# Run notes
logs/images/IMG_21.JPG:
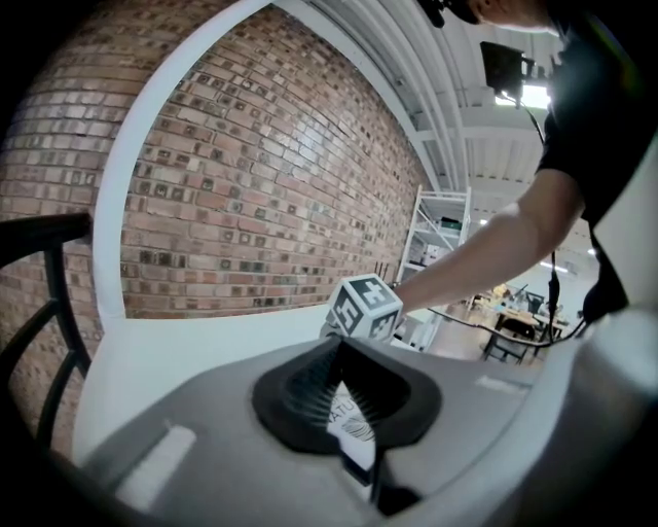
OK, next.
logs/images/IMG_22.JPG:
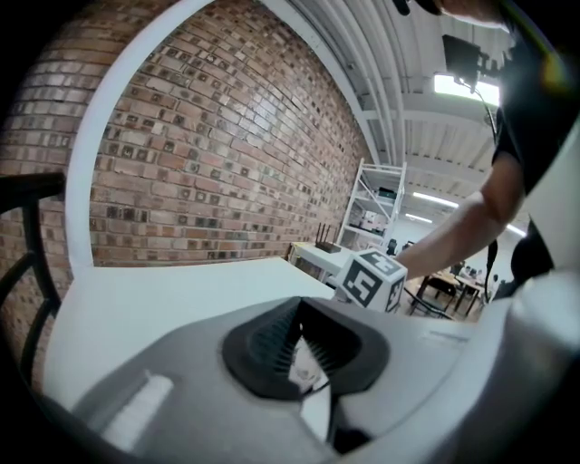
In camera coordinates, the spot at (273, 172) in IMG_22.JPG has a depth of 81.6 cm.
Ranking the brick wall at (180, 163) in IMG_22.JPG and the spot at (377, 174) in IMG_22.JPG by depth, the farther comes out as the spot at (377, 174) in IMG_22.JPG.
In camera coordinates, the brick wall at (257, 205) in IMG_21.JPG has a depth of 61.0 cm.
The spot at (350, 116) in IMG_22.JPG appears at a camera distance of 130.7 cm.
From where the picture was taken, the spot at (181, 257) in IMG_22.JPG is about 55.4 cm away.
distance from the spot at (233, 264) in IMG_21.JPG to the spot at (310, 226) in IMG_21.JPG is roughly 43.6 cm
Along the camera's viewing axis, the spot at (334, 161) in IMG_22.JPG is 130.5 cm out.
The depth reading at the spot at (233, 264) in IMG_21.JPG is 59.1 cm.
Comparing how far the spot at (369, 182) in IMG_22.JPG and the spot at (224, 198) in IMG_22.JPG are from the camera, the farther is the spot at (369, 182) in IMG_22.JPG.
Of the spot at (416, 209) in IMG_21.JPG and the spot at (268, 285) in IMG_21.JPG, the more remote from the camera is the spot at (416, 209) in IMG_21.JPG.
